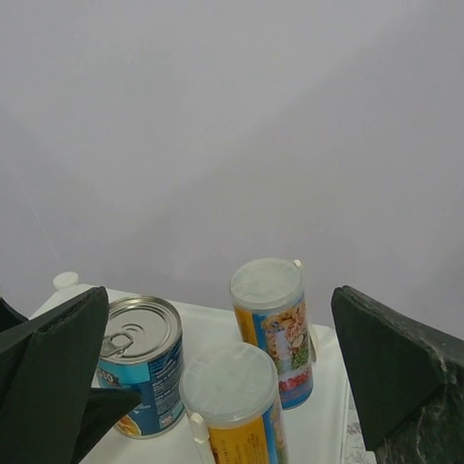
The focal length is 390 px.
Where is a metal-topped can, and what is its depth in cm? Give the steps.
Location: (142, 351)
Edges: (138, 296), (140, 437)
Size in pixels = √((140 − 138)² + (437 − 296)²) = 141 px
Real size ≈ 13.2 cm
Depth = focal length × real size ÷ size in pixels = 390 × 13.2 ÷ 141 = 36.5 cm
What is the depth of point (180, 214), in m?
0.621
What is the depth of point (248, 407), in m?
0.243
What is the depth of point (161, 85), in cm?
52.3
